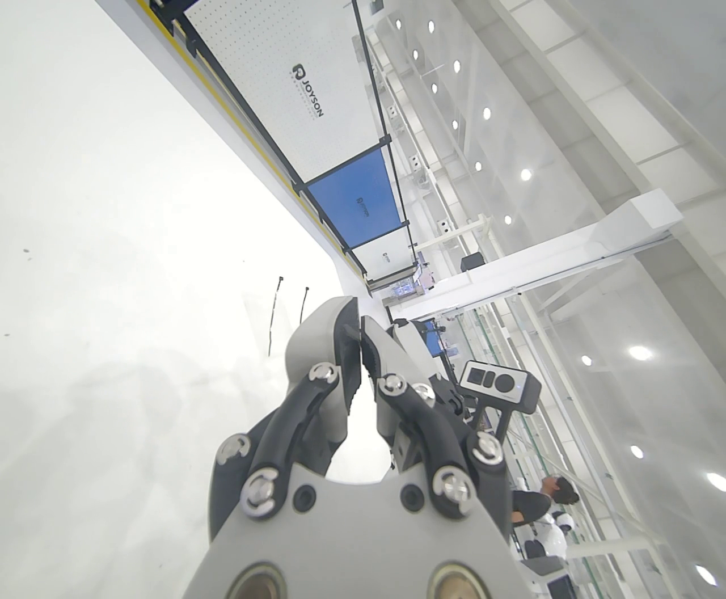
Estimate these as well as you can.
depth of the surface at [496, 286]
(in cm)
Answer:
300.2
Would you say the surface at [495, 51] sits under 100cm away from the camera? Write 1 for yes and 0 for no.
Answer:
0
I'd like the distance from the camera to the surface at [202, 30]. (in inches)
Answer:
45.4
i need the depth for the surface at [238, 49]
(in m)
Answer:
1.220
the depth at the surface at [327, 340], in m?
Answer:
0.102
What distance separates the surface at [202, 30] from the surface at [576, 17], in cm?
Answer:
411.3
